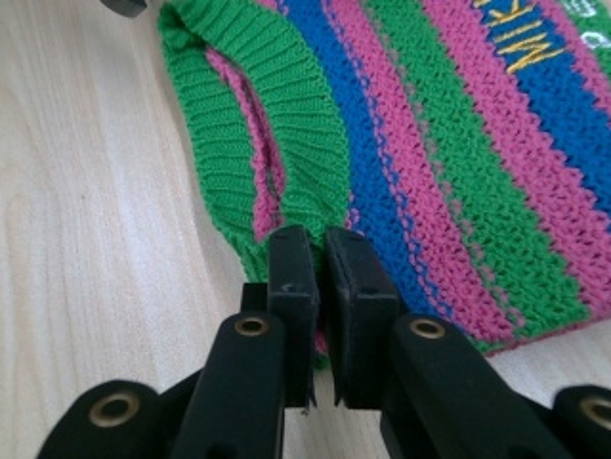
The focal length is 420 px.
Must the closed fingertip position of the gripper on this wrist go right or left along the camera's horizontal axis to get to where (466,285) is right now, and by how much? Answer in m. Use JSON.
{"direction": "right", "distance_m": 0.036}

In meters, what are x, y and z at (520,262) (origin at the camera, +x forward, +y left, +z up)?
(0.095, -0.047, -0.007)

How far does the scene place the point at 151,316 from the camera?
122 millimetres

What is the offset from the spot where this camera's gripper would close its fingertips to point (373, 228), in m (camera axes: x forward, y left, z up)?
(-0.013, -0.016, 0.007)

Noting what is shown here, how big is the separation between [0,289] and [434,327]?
13.2cm

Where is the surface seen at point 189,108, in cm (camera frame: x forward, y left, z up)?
(13.5, 3.8, 4.0)

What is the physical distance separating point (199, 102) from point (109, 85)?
4.8 cm

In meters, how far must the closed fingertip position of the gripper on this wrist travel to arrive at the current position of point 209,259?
0.034

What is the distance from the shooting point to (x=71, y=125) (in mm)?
147

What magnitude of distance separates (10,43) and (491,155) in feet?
0.615

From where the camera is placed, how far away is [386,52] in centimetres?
13.0

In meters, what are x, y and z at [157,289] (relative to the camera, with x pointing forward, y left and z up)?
(0.125, 0.046, -0.019)

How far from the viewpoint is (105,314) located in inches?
4.82

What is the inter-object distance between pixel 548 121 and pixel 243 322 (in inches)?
3.65

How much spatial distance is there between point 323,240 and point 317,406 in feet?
0.147

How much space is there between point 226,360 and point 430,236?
59 mm

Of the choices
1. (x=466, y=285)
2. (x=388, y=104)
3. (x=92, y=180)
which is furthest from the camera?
(x=92, y=180)

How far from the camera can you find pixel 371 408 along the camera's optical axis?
0.074 metres

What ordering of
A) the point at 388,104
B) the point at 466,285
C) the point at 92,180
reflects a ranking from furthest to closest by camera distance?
1. the point at 92,180
2. the point at 388,104
3. the point at 466,285

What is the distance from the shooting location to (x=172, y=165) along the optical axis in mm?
140

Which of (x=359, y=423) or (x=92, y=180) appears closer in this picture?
(x=359, y=423)

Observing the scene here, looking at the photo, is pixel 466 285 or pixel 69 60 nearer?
pixel 466 285

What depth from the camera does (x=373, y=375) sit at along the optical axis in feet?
0.239

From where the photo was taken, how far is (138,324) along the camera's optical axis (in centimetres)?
12.1

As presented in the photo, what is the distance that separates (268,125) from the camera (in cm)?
11.7

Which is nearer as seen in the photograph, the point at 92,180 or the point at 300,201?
the point at 300,201

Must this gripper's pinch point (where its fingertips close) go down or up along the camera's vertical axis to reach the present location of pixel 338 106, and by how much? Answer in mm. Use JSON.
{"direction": "up", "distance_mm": 42}
